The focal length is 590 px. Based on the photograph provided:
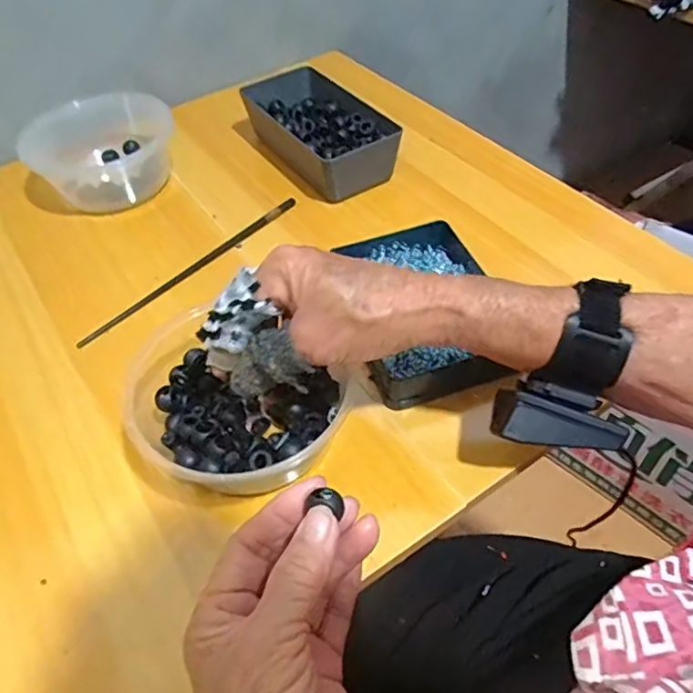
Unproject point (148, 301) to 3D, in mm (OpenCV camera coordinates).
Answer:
(-166, -38, 492)

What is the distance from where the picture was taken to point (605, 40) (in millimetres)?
1303

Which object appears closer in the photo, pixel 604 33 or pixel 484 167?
pixel 484 167

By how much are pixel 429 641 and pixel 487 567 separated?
7.4 centimetres

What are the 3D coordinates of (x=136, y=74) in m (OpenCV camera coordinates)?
(-0.259, -0.336, 0.723)

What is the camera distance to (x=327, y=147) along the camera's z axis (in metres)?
0.574

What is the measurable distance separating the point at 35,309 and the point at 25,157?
0.156m

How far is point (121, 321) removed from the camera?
1.571ft

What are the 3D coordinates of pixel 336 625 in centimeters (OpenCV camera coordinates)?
(-0.5, 13.5, 28.3)

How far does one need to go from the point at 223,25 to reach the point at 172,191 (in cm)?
23.1

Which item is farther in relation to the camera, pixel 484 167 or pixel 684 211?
pixel 684 211

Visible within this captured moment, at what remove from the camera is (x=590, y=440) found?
0.326 meters

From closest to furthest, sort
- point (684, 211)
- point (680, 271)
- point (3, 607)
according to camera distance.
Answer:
point (3, 607)
point (680, 271)
point (684, 211)

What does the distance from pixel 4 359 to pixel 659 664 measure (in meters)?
0.475

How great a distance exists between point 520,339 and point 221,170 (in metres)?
0.424

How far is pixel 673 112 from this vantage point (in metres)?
1.420

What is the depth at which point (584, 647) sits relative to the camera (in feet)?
0.927

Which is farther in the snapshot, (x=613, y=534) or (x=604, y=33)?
(x=604, y=33)

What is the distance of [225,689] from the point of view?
214 mm

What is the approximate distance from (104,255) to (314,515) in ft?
1.251

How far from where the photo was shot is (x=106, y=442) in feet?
1.323

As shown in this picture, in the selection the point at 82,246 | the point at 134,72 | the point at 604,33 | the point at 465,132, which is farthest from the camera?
the point at 604,33

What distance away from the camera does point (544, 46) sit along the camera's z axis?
104.5 centimetres
